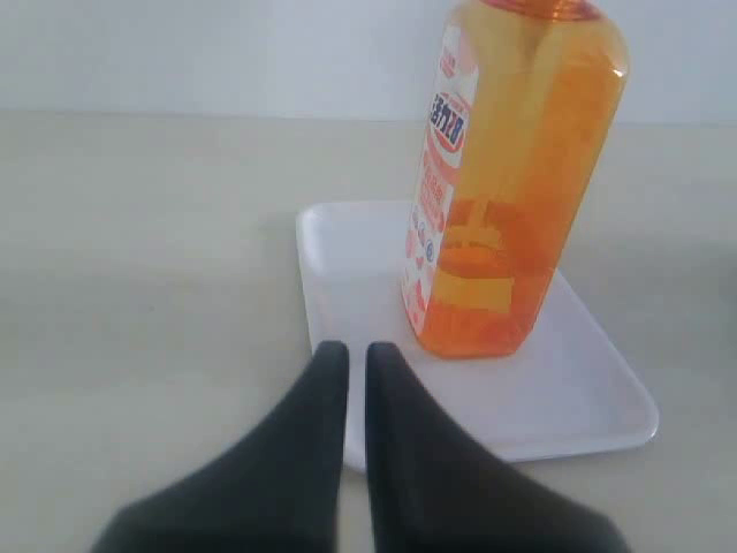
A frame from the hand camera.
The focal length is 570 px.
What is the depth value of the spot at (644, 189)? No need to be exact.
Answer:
approx. 58 cm
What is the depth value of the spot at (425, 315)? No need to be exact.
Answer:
approx. 35 cm
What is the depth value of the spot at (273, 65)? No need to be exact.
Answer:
approx. 64 cm
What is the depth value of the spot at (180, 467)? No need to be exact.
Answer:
approx. 29 cm
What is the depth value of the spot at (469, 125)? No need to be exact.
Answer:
approx. 28 cm
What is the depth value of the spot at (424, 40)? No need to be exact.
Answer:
approx. 63 cm
